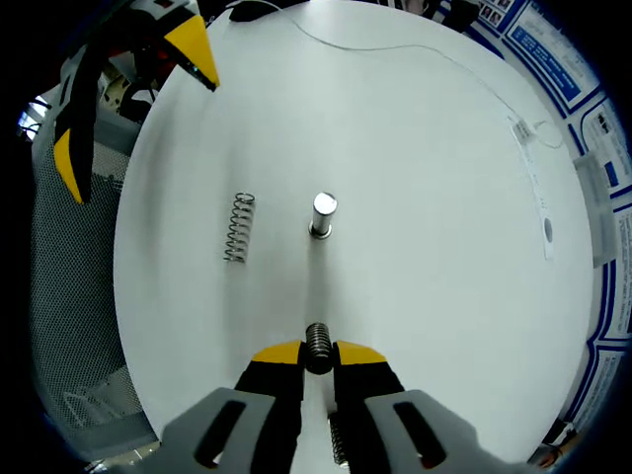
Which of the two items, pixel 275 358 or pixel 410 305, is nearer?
pixel 275 358

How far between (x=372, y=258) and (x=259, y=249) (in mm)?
86

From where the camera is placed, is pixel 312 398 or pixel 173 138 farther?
pixel 173 138

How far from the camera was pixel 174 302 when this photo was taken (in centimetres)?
14.2

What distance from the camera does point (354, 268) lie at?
0.504ft

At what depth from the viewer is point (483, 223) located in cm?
16.6

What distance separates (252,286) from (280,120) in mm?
150

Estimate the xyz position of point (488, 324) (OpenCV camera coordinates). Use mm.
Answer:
(175, 84, 152)

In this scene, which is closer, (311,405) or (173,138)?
(311,405)

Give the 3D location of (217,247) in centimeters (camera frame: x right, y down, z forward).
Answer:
(-8.0, 0.3, 15.1)

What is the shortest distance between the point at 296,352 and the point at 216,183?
146 mm

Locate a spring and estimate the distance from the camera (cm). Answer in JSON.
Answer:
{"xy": [316, 347], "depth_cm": 11.1}

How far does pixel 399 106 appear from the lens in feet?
0.593

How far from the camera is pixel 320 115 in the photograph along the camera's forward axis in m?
0.173

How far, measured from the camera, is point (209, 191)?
0.514 feet

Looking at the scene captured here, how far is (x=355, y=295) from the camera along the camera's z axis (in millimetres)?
151

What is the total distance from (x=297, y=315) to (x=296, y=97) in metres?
0.206

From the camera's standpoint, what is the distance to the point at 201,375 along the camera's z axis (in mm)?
133
